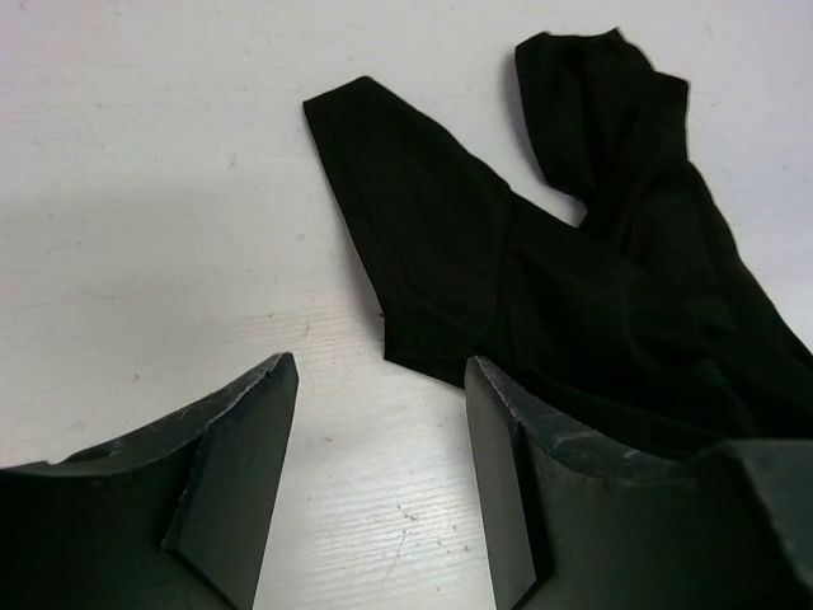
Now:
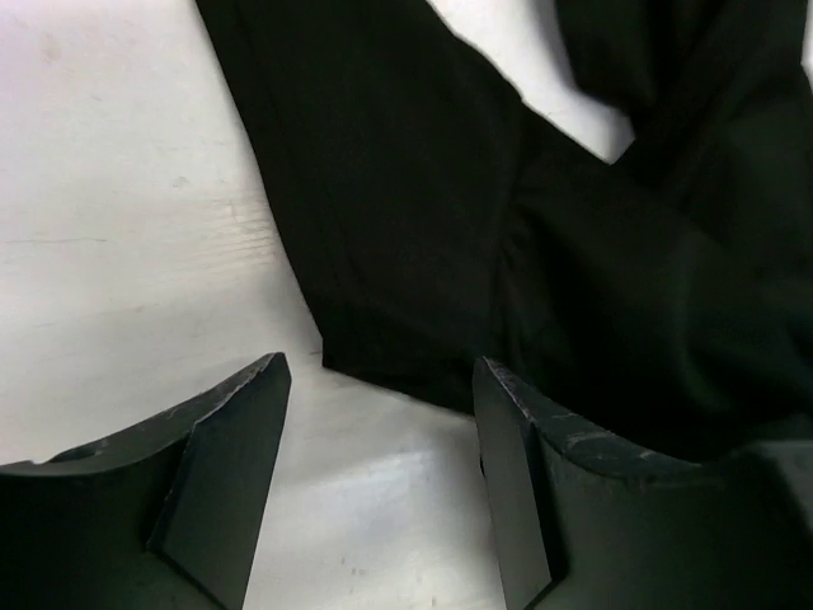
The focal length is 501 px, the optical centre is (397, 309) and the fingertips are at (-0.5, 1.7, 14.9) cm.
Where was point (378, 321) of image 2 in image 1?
[423, 321]
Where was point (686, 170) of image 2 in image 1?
[620, 231]
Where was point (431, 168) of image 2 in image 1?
[455, 229]
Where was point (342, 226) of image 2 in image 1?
[403, 262]
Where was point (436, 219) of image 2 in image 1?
[459, 259]
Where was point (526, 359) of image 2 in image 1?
[525, 350]
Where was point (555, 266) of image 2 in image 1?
[538, 291]
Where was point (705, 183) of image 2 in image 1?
[634, 239]
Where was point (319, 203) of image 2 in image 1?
[389, 248]
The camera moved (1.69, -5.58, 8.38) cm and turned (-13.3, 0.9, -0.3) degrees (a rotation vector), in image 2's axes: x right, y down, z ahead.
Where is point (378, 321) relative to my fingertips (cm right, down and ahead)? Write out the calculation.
In image 1: (423, 321)
Lens distortion: small
Corrected for the turn = (423, 321) rotated by (13.3, -0.9, 0.3) degrees = (416, 203)
Disparity in y = 203 − 321 = -118 px
Pixels from centre = 203 − 309 = -106 px
Depth = (focal length × move down − pixels from centre × move ahead) / disparity = (501 × (-5.58) − (-106) × 8.38) / (-118) = (-2795.58 − (-888.28)) / (-118) = -1907.3 / (-118) = 16.2 cm
Right of the camera = (x − centre x) × depth / focal length = (378 − 397) × 16.2 / 501 = -0.6 cm
Down from the camera = (y − centre y) × depth / focal length = (321 − 309) × 16.2 / 501 = 0.4 cm
From the fingertips = (right, down, depth) − fingertips = (-0.6, 0.4, 16.2) − (-0.5, 1.7, 14.9) = (-0.1, -1.3, 1.3) cm
Between the fingers? no
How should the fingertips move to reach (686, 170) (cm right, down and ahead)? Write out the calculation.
In image 1: (620, 231)
Lens distortion: small
Corrected for the turn = (620, 231) rotated by (13.3, -0.9, 0.3) degrees = (626, 107)
Disparity in y = 107 − 170 = -63 px
Pixels from centre = 107 − 309 = -202 px
Depth = (focal length × move down − pixels from centre × move ahead) / disparity = (501 × (-5.58) − (-202) × 8.38) / (-63) = (-2795.58 − (-1692.76)) / (-63) = -1102.82 / (-63) = 17.5 cm
Right of the camera = (x − centre x) × depth / focal length = (686 − 397) × 17.5 / 501 = 10.1 cm
Down from the camera = (y − centre y) × depth / focal length = (170 − 309) × 17.5 / 501 = -4.9 cm
From the fingertips = (right, down, depth) − fingertips = (10.1, -4.9, 17.5) − (-0.5, 1.7, 14.9) = (10.6, -6.6, 2.6) cm
Between the fingers? no
